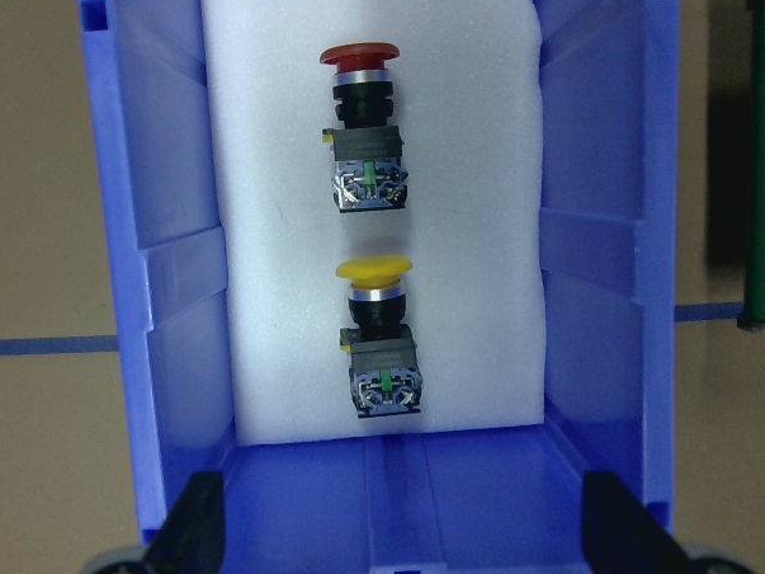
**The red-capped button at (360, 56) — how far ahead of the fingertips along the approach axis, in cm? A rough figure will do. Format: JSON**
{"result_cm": 13}

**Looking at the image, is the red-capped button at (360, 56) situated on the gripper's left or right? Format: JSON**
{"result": "left"}

